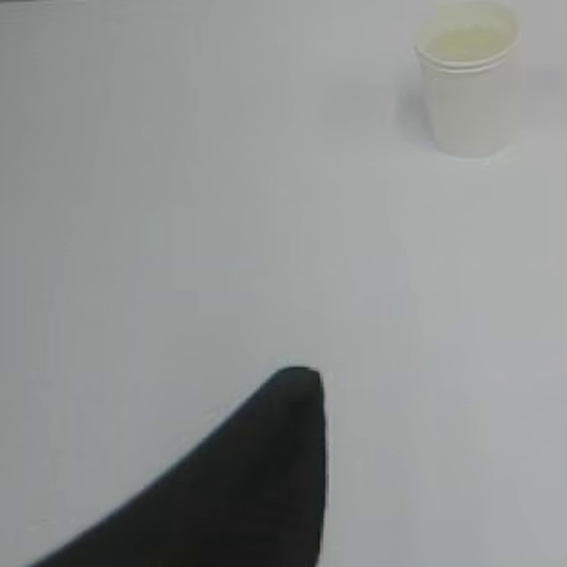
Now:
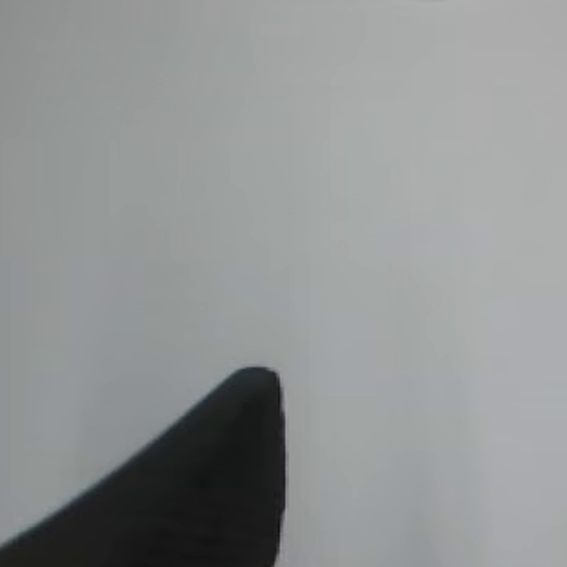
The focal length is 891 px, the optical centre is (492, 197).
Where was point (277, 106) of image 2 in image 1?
[339, 255]
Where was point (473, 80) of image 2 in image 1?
[509, 230]
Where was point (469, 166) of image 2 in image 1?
[507, 306]
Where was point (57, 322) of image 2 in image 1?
[152, 448]
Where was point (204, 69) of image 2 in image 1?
[277, 224]
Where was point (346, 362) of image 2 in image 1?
[400, 484]
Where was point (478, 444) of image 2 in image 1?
[518, 558]
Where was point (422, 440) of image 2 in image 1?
[468, 555]
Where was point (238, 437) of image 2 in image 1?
on the gripper
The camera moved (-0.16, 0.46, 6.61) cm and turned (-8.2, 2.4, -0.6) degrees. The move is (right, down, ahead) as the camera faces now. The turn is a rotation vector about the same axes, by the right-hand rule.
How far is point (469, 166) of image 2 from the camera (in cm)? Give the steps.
In image 1: (507, 306)
Lens distortion: small
Corrected for the turn = (507, 306) rotated by (8.2, -2.4, 0.6) degrees = (469, 178)
Shift in y = 178 - 166 = 12 px
Pixels from centre = 178 - 197 = -19 px
Depth = (focal length * move down - pixels from centre * move ahead) / shift = (891 * 0.46 - (-19) * 6.61) / 12 = (409.86 - (-125.59)) / 12 = 535.45 / 12 = 44.6 cm
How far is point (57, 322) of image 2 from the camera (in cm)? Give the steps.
In image 1: (152, 448)
Lens distortion: small
Corrected for the turn = (152, 448) rotated by (8.2, -2.4, 0.6) degrees = (117, 314)
Shift in x = 117 - 57 = 60 px
Pixels from centre = 117 - 492 = -375 px
Depth = (focal length * move right - pixels from centre * move ahead) / shift = (891 * (-0.16) - (-375) * 6.61) / 60 = (-142.56 - (-2478.75)) / 60 = 2336.19 / 60 = 38.9 cm
